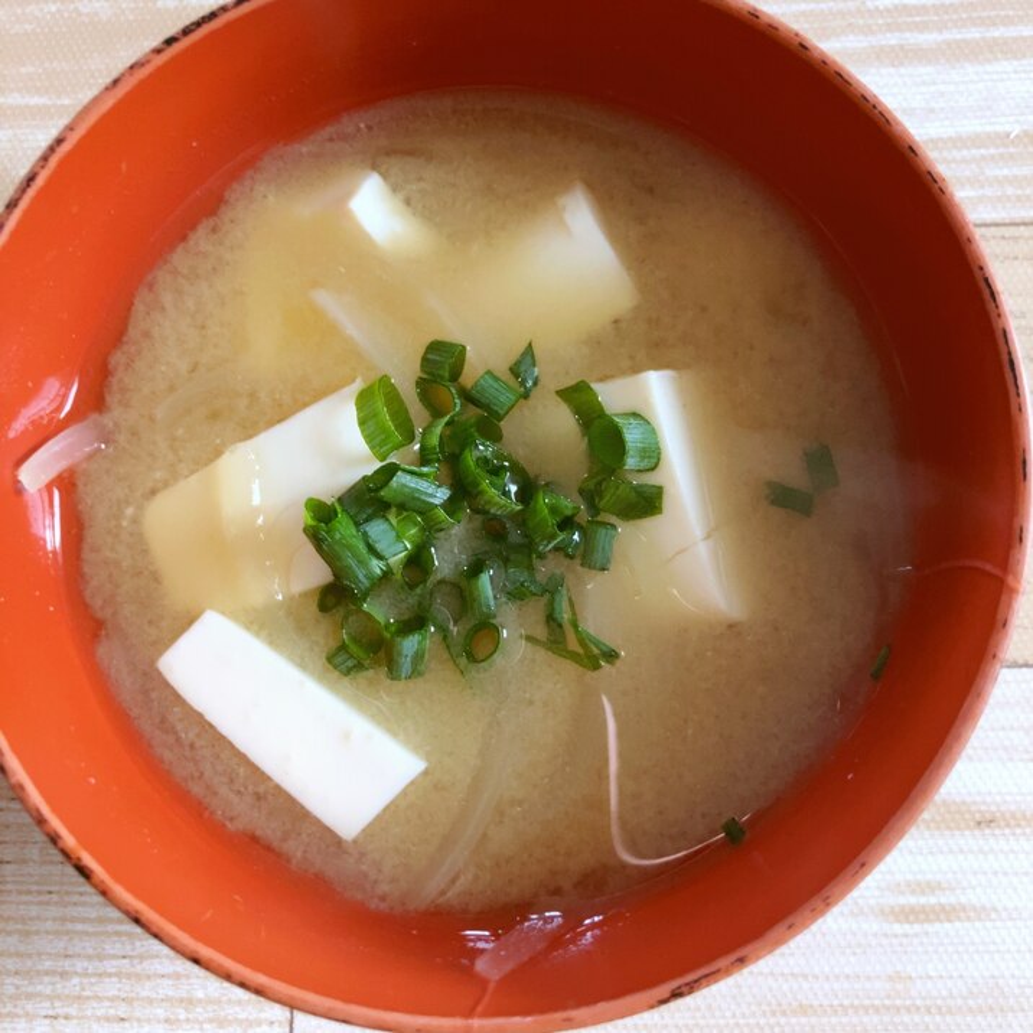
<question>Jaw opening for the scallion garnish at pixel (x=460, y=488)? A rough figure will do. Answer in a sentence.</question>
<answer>The breadth of the scallion garnish at pixel (x=460, y=488) is about 0.04m.</answer>
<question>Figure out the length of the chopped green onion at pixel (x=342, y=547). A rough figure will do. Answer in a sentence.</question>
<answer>At full length, the chopped green onion at pixel (x=342, y=547) measures close to 0.01m.</answer>
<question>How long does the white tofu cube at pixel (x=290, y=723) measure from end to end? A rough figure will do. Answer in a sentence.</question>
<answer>The longest side of the white tofu cube at pixel (x=290, y=723) is approximately 0.03m.</answer>
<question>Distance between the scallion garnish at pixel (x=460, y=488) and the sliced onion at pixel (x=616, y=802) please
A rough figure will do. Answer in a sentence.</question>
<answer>The actual distance between the scallion garnish at pixel (x=460, y=488) and the sliced onion at pixel (x=616, y=802) is close to 0.04m.</answer>
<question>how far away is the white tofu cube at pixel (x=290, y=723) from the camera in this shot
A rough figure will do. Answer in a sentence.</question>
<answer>Relative to the camera, the white tofu cube at pixel (x=290, y=723) sits at a depth of 0.19m.</answer>
